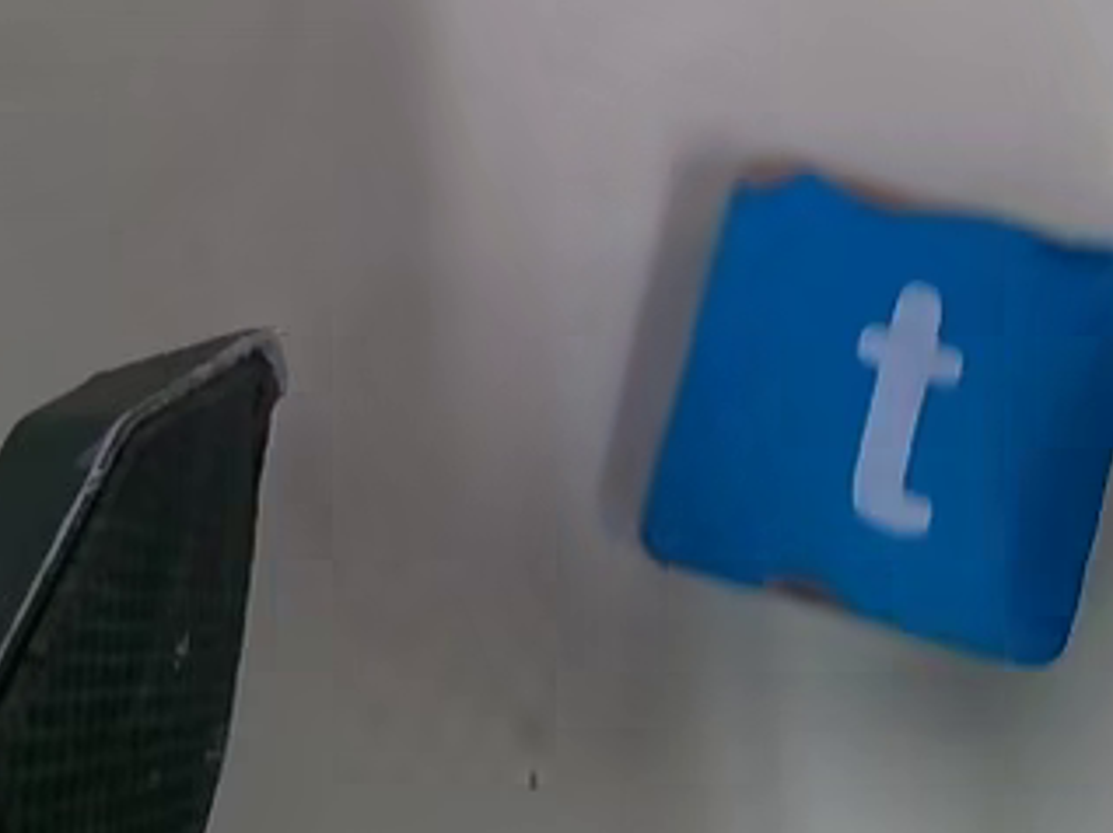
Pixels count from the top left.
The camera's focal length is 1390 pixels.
is the small blue block at (911, 376) over 50 millimetres wide
no
